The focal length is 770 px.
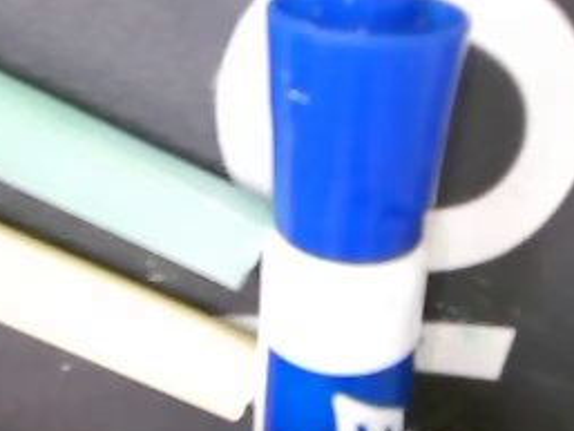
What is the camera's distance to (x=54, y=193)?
83 mm

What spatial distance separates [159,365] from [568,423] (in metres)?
0.050

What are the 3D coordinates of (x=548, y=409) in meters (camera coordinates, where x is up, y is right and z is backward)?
(-0.024, 0.032, -0.097)

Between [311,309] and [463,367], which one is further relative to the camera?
[463,367]

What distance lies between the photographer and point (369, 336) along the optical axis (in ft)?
0.249

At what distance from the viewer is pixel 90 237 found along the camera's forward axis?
9.2cm

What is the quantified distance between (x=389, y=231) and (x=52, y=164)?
0.117ft

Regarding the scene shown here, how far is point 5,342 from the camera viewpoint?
0.336ft

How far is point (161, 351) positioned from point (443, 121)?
43mm

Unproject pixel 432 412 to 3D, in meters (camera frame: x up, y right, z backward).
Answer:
(-0.024, 0.018, -0.099)

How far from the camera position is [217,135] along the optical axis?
3.30 inches

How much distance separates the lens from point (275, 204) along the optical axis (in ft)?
0.244

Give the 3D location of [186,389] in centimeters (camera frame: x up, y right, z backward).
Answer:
(-2.0, -1.1, -9.3)

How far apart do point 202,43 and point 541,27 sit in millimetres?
34

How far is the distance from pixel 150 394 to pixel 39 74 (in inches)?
1.72

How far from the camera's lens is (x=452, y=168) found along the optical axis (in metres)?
0.082

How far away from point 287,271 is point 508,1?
3.4 cm

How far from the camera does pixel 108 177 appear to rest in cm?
8.1

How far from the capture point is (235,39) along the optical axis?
7.8 centimetres

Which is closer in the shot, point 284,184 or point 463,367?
point 284,184
